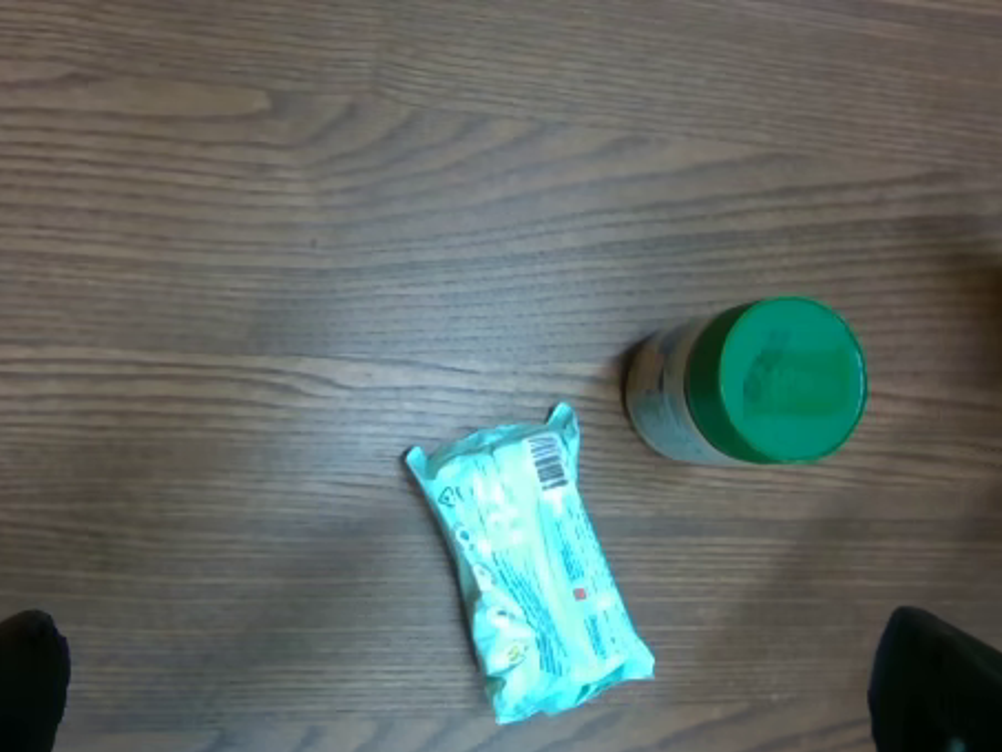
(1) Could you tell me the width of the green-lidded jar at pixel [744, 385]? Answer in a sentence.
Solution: The breadth of the green-lidded jar at pixel [744, 385] is about 6.0 cm.
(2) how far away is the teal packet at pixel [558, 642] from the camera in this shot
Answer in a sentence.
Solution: The teal packet at pixel [558, 642] has a depth from the camera of 30.9 cm.
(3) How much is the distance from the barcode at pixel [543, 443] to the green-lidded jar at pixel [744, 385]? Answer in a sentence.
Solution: Taking depth into account, the barcode at pixel [543, 443] and the green-lidded jar at pixel [744, 385] are 8.9 cm apart.
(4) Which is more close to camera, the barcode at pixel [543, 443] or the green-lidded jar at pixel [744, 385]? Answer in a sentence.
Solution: Measured from the camera, the closer of the barcode at pixel [543, 443] and the green-lidded jar at pixel [744, 385] is the green-lidded jar.
